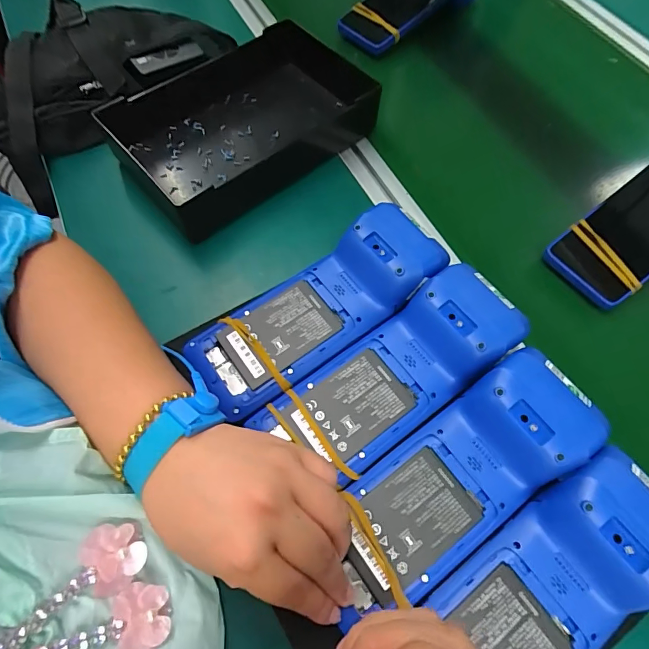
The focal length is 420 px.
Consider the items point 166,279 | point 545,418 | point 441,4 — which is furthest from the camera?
point 441,4

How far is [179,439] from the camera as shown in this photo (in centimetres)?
24.9

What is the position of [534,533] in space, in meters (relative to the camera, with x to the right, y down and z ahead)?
(0.139, 0.138, 0.276)

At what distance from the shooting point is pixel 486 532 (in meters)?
0.280

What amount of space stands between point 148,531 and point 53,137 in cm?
42.8

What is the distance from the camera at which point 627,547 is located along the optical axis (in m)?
0.250

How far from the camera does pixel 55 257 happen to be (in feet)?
1.031

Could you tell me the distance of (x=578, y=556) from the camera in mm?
264

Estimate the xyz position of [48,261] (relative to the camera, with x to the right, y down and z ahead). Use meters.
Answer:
(-0.206, -0.047, 0.310)

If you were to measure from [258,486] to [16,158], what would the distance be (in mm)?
471

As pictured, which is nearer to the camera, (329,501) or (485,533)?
(329,501)

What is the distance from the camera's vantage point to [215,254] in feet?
1.364

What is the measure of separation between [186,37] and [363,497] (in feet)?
1.702

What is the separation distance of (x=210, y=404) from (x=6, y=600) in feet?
0.429

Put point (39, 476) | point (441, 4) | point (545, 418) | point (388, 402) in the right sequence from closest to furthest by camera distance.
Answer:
point (39, 476)
point (545, 418)
point (388, 402)
point (441, 4)

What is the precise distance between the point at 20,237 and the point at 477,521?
371 millimetres

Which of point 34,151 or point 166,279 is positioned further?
point 34,151

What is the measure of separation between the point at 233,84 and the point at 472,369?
0.424 m

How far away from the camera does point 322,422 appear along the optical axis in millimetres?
310

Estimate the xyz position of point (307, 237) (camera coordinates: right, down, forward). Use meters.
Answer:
(-0.018, -0.090, 0.432)

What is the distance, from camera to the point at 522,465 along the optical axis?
28.4cm

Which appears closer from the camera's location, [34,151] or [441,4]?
[34,151]

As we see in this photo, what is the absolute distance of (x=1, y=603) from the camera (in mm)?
191
